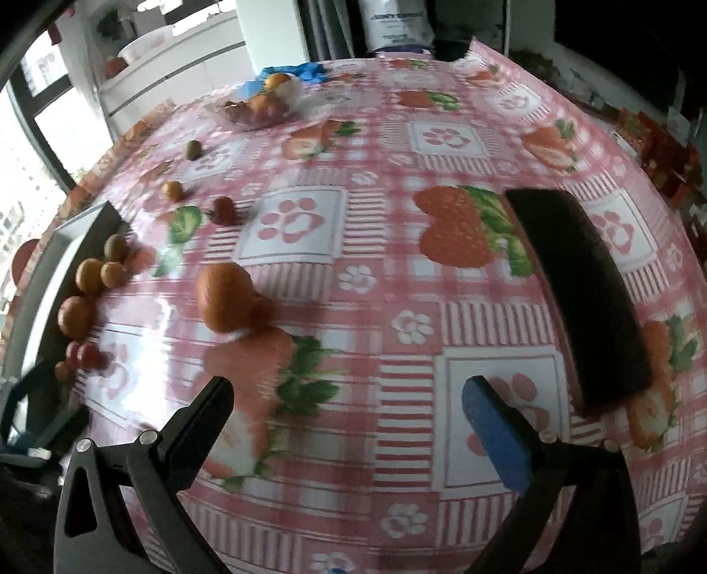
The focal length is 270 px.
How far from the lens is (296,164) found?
219mm

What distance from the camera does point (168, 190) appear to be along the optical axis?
0.21m

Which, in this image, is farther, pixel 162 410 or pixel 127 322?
pixel 127 322

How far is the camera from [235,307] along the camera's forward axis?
130 mm

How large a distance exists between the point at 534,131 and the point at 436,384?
1.021 feet

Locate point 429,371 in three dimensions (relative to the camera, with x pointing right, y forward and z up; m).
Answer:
(0.039, 0.122, -0.033)

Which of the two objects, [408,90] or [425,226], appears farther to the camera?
[408,90]

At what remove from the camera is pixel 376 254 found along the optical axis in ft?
0.52

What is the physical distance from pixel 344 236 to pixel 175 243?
146 millimetres

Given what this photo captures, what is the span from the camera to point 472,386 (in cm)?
10.0

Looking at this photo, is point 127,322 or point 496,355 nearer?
point 496,355

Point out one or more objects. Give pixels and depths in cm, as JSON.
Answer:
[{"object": "pink checked tablecloth", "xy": [398, 274], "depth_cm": 15.0}]

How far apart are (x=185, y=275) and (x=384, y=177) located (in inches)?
6.62

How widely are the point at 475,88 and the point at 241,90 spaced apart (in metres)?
0.36

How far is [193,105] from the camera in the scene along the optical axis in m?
0.46

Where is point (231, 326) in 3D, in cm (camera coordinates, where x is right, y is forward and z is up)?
(-6.0, 13.3, -1.3)

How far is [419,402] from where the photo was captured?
0.381 feet

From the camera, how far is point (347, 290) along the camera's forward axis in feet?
0.49
